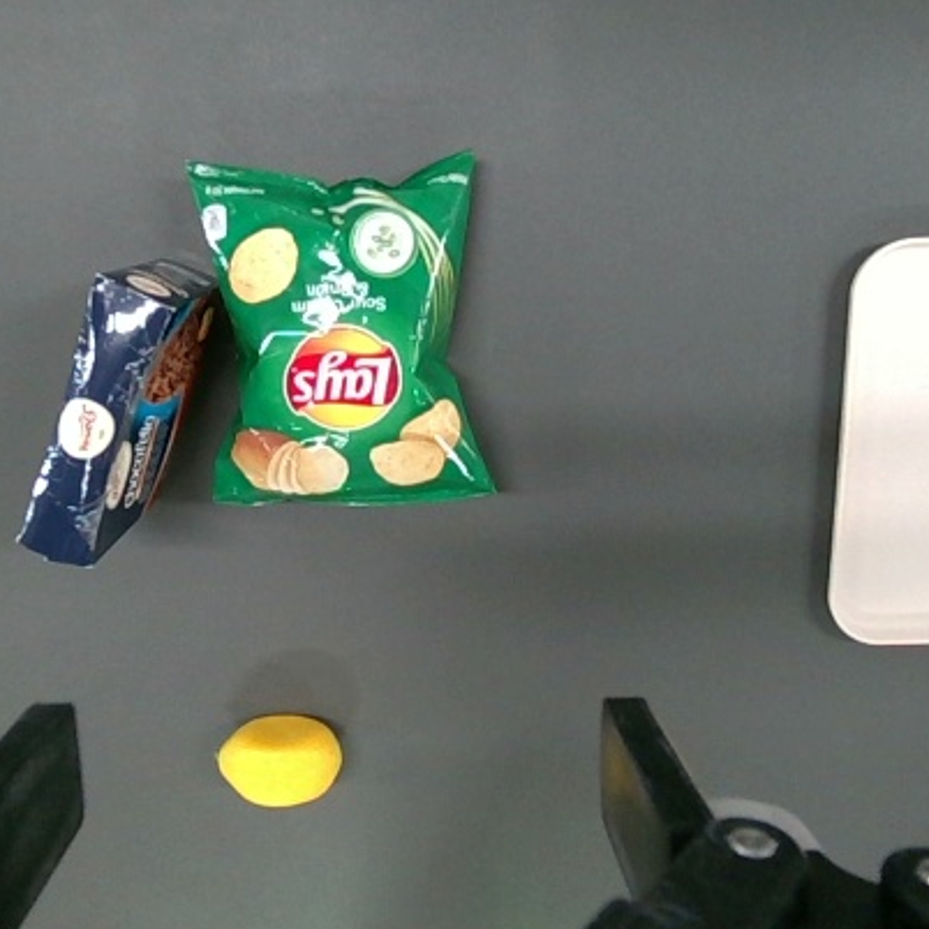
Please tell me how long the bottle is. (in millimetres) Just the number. not visible
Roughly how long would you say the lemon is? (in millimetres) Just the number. 83
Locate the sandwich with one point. sandwich not found
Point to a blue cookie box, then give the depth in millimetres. <123, 440>, 452mm
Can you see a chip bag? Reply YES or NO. YES
